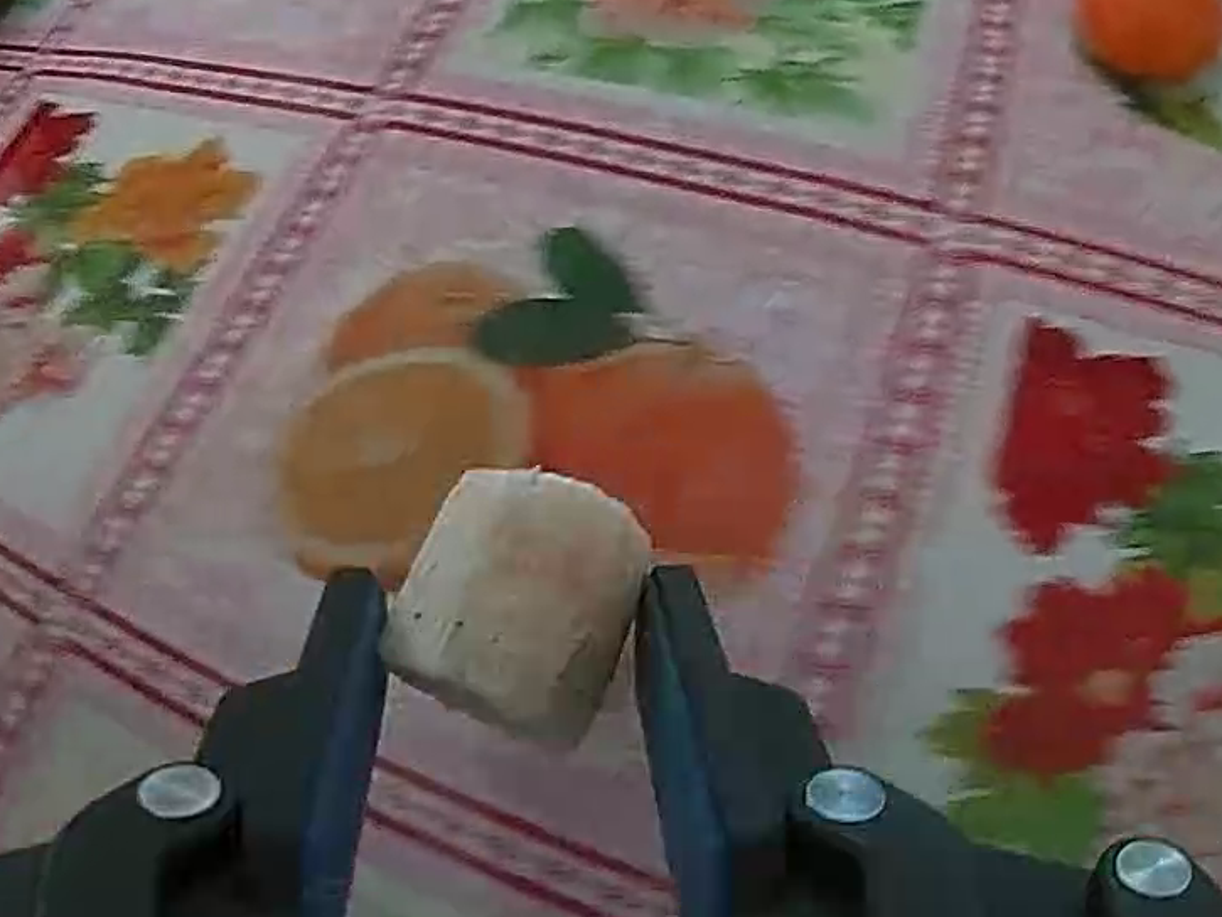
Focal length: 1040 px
To end up at the pale cut cylinder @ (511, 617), does the orange @ (369, 457) have to move farther from the camera or closer to it?
A) farther
B) closer
B)
Is the width of the pale cut cylinder under 5.7 cm?
A) Yes
B) No
A)
Considering only horizontal position, should the orange @ (369, 457) be moved right or left to be centred in the frame?
A) left
B) right
B)
